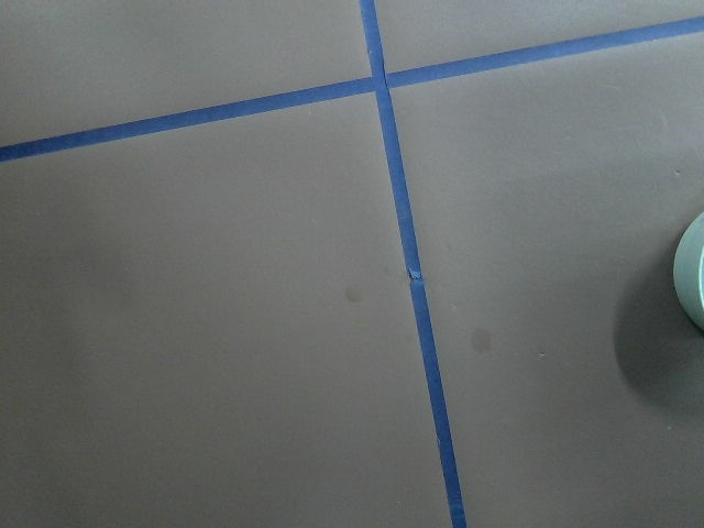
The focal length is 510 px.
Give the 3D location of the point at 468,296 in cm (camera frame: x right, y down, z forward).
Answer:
(7.9, 2.0, 35.0)

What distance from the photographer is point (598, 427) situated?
0.35 metres

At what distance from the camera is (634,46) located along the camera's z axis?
1.120 feet

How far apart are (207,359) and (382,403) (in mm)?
124

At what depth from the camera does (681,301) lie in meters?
0.35

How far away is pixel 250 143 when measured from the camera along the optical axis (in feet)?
1.13

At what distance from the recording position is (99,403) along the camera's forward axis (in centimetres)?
35.3

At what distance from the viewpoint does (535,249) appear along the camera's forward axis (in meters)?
0.35

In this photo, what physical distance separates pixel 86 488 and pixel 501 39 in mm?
419

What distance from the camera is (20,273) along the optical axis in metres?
0.35

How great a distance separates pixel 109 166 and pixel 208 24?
4.57 inches

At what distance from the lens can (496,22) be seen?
34.1 cm

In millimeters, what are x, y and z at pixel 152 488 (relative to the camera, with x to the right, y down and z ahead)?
(-139, 155, 356)

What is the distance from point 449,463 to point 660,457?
0.15 m

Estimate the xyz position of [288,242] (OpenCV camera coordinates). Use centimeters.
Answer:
(-4.3, -1.7, 34.8)

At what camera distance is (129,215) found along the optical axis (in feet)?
1.14

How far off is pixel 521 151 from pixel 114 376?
12.50 inches

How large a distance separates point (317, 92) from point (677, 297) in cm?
28.2
